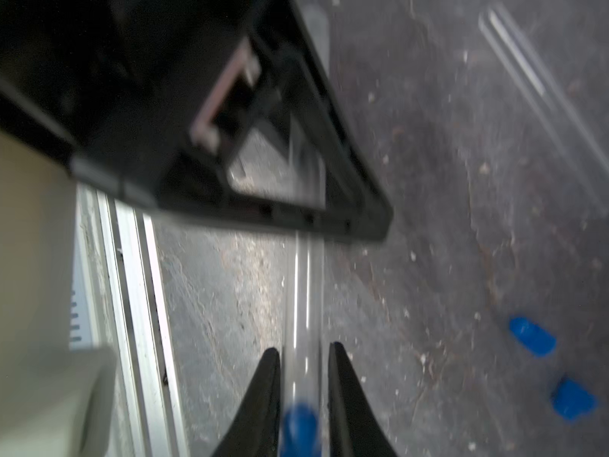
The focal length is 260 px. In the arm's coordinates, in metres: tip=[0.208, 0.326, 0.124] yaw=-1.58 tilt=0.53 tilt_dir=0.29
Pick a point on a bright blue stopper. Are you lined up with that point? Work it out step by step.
Bright blue stopper: pixel (574, 402)
Where the gripper would land: (327, 296)
Offset right in the picture: about 0.158 m
Offset up in the picture: about -0.053 m
Picture right, in the arm's axes = (cos(yaw), sin(yaw)) = (cos(-1.58), sin(-1.58)) = (-0.009, -1.000)
Picture up, in the arm's axes = (-sin(yaw), cos(yaw)) = (1.000, -0.009)
Move = offset right * picture right + offset up * picture up = 0.158 * (-0.009, -1.000) + (-0.053) * (1.000, -0.009) = (-0.054, -0.158) m
New position = tip + move = (0.208, 0.326) + (-0.054, -0.158) = (0.154, 0.168) m
Distance to move = sqrt((-0.054)^2 + (-0.158)^2) = 0.167 m
Lined up (within 0.02 m)? 0.167 >= 0.02, so no
